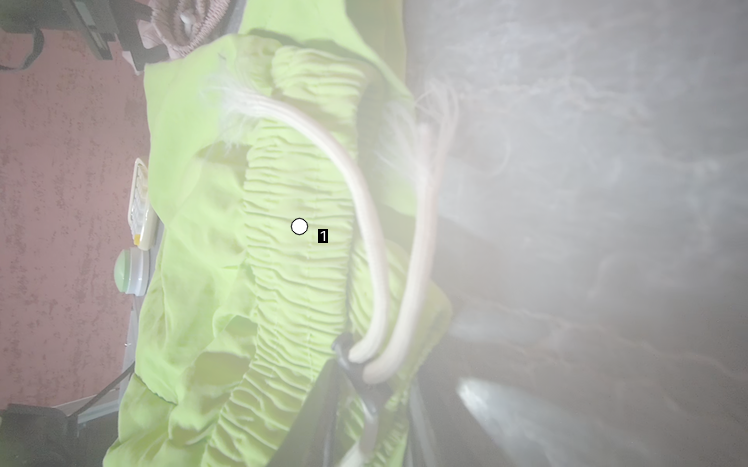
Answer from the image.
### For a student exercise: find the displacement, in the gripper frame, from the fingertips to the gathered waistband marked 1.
2.3cm to the left / 4.6cm up / 2.1cm forward

